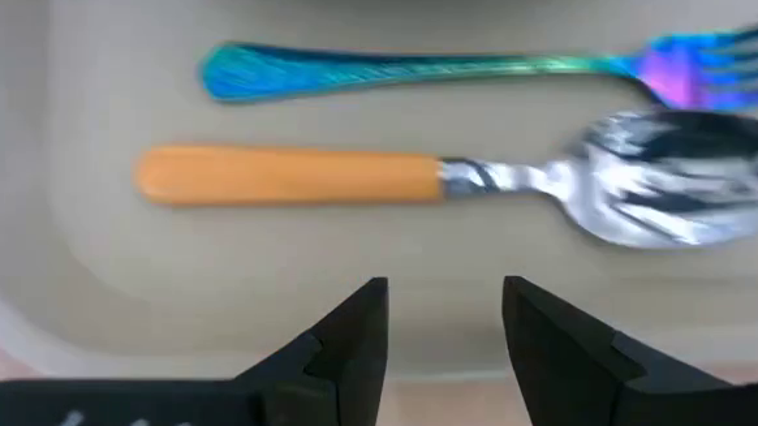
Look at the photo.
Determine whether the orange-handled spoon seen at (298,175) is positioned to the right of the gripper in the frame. No
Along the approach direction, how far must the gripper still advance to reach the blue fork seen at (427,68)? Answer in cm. About 4.8 cm along the axis.
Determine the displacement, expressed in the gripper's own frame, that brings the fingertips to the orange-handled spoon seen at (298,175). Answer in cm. Shift 4.3 cm left, 2.3 cm up and 3.2 cm forward.
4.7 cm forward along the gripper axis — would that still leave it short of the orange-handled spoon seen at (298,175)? No
